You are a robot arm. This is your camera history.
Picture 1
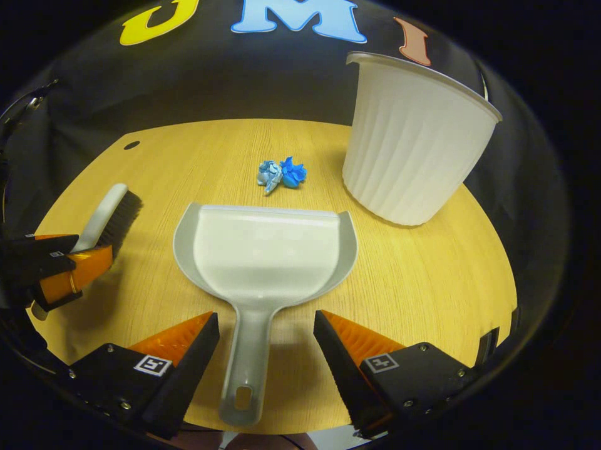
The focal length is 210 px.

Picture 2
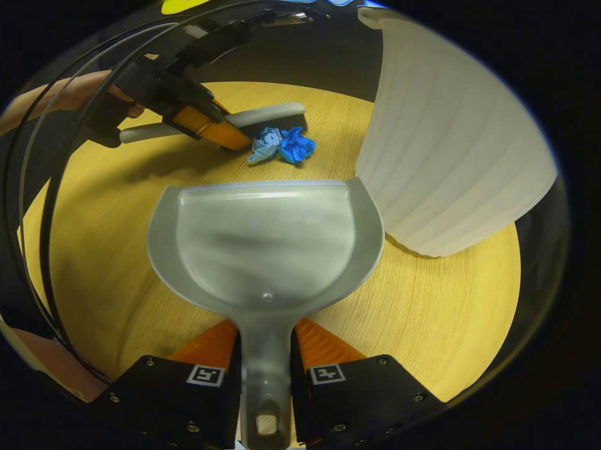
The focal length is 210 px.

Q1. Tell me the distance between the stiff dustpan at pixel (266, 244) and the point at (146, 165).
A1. Just about 224 millimeters.

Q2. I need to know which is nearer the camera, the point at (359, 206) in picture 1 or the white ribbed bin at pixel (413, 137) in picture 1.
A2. Closer: the white ribbed bin at pixel (413, 137) in picture 1

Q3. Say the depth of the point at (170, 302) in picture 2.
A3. Somewhere near 141 millimeters.

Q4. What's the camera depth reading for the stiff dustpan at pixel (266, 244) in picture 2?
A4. The camera is 171 millimeters from the stiff dustpan at pixel (266, 244) in picture 2.

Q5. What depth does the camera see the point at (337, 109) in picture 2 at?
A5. Around 333 millimeters.

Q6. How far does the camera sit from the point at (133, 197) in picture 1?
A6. 226 millimeters, roughly.

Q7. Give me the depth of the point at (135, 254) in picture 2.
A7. It's roughly 154 millimeters from the lens.

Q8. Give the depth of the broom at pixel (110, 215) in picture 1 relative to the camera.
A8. Looks like 160 millimeters.

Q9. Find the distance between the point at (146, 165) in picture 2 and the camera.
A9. Somewhere near 211 millimeters.

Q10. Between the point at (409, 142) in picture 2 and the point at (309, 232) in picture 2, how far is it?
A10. Roughly 121 millimeters in a straight line.

